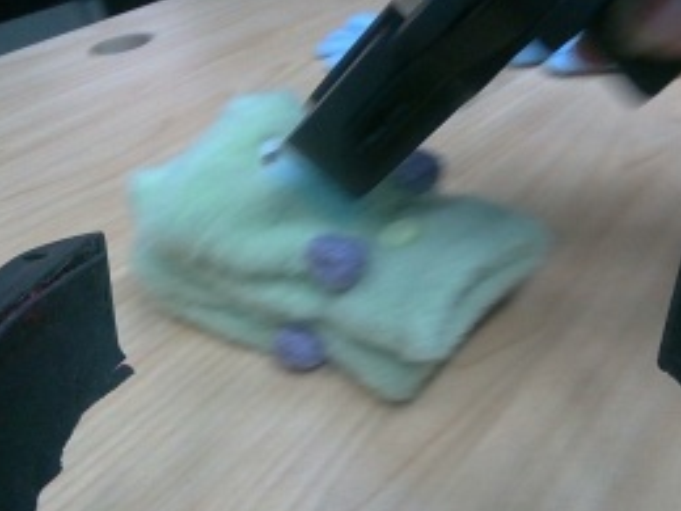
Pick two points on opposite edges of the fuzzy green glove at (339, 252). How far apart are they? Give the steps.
Physical size ≈ 10.4 cm
Opposite edges: (156, 168), (477, 316)
Apparent size = √((477 - 156)² + (316 - 168)²) = 353 px
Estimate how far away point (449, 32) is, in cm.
11.1
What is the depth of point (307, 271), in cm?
15.4
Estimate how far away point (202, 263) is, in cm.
16.6
